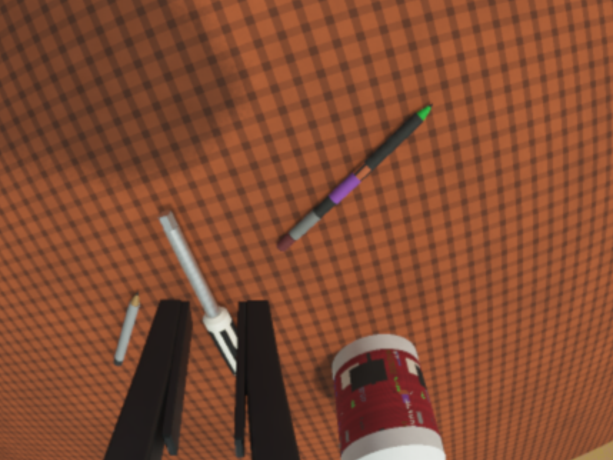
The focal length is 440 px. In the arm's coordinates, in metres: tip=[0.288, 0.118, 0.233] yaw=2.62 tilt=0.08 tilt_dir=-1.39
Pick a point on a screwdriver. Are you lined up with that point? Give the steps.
Screwdriver: at (215, 313)
Where the gripper would land: (250, 120)
Offset right in the image ≈ -0.024 m
Offset up in the image ≈ -0.130 m
Image right, in the arm's axes = (cos(yaw), sin(yaw)) = (cos(2.62), sin(2.62)) = (-0.867, 0.498)
Image up, in the arm's axes = (-sin(yaw), cos(yaw)) = (-0.498, -0.867)
Move = offset right * image right + offset up * image up = -0.024 * (-0.867, 0.498) + (-0.130) * (-0.498, -0.867) = (0.086, 0.101) m
Goal = tip + move = (0.288, 0.118) + (0.086, 0.101) = (0.374, 0.219) m
Length of the move = sqrt(0.086^2 + 0.101^2) = 0.133 m
Lined up (within 0.02 m)? 0.133 >= 0.02, so no
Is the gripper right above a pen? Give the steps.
Pen: at (355, 179)
Where the gripper would land: (250, 120)
Offset right in the image ≈ 0.060 m
Offset up in the image ≈ -0.031 m
Image right, in the arm's axes = (cos(yaw), sin(yaw)) = (cos(2.62), sin(2.62)) = (-0.867, 0.498)
Image up, in the arm's axes = (-sin(yaw), cos(yaw)) = (-0.498, -0.867)
Move = offset right * image right + offset up * image up = 0.060 * (-0.867, 0.498) + (-0.031) * (-0.498, -0.867) = (-0.037, 0.057) m
Goal = tip + move = (0.288, 0.118) + (-0.037, 0.057) = (0.251, 0.175) m
Length of the move = sqrt((-0.037)^2 + 0.057^2) = 0.068 m
Lined up (within 0.02 m)? 0.068 >= 0.02, so no
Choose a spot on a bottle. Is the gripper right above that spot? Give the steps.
Bottle: at (386, 427)
Where the gripper would land: (250, 120)
Offset right in the image ≈ 0.087 m
Offset up in the image ≈ -0.164 m
Image right, in the arm's axes = (cos(yaw), sin(yaw)) = (cos(2.62), sin(2.62)) = (-0.867, 0.498)
Image up, in the arm's axes = (-sin(yaw), cos(yaw)) = (-0.498, -0.867)
Move = offset right * image right + offset up * image up = 0.087 * (-0.867, 0.498) + (-0.164) * (-0.498, -0.867) = (0.006, 0.186) m
Goal = tip + move = (0.288, 0.118) + (0.006, 0.186) = (0.294, 0.304) m
Length of the move = sqrt(0.006^2 + 0.186^2) = 0.186 m
Lined up (within 0.02 m)? 0.186 >= 0.02, so no
